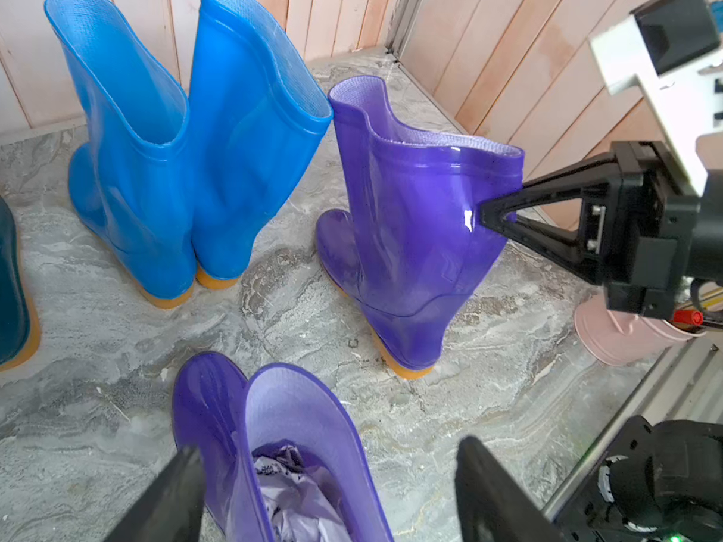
Is the upright darker purple rubber boot @ 413,234 right of the gripper or left of it? Tell me briefly. From what I can see, right.
How far should I advance the hand so its fingertips are level with the upright darker purple rubber boot @ 413,234? A rough figure will do. Tell me briefly. Still 8 inches.
